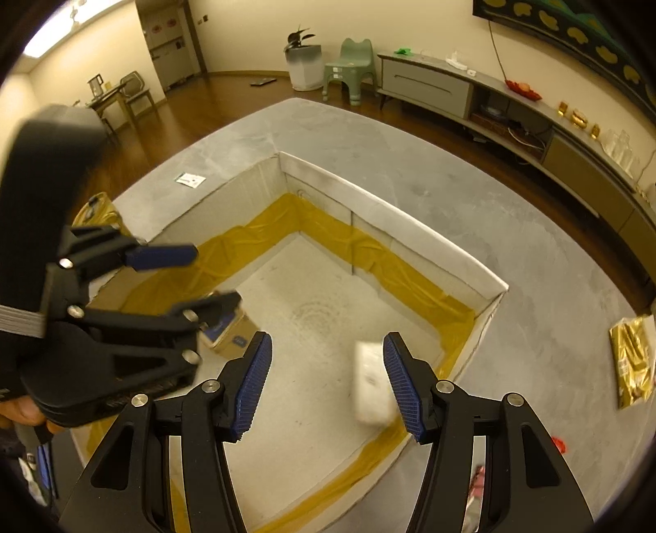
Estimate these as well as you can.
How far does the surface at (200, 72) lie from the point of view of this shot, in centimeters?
366.6 centimeters.
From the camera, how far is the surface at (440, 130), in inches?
52.6 inches.
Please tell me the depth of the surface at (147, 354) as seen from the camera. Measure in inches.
3.2 inches.
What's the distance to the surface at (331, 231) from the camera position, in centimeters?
24.4 centimeters.
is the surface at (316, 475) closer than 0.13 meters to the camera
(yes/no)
No.
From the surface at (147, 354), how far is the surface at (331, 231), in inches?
7.7 inches.
